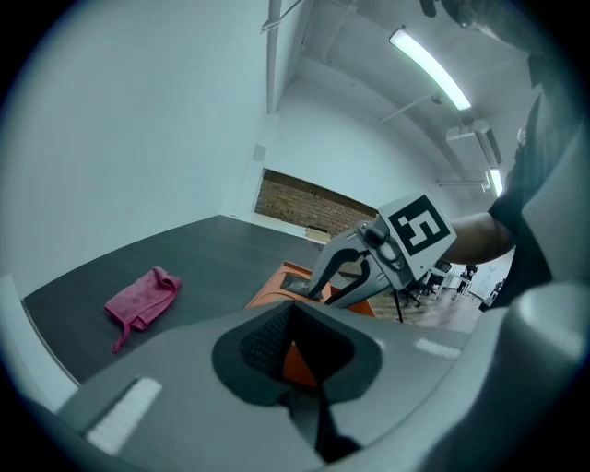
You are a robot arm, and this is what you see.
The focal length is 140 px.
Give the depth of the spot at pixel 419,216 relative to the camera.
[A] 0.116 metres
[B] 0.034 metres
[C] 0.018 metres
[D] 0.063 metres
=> A
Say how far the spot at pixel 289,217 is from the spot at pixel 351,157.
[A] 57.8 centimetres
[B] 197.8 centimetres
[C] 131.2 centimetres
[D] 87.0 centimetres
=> C
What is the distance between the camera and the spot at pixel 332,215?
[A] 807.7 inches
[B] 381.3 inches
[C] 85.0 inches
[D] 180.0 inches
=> C
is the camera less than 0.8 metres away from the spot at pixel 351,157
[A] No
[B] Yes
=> A
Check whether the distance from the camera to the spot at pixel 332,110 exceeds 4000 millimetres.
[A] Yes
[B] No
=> B
